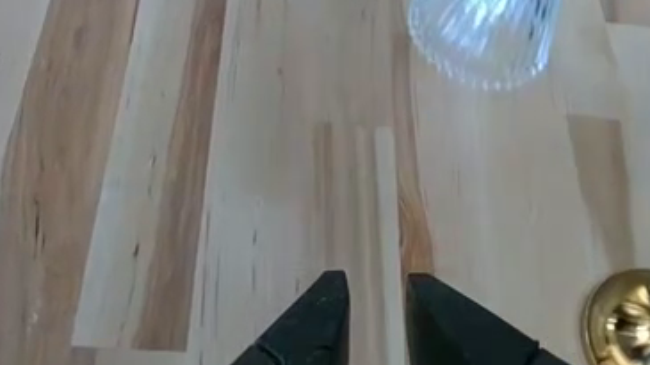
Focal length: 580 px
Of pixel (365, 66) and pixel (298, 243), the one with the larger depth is pixel (365, 66).
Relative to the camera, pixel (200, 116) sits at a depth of 278 millimetres.
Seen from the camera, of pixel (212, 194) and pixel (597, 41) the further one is pixel (597, 41).
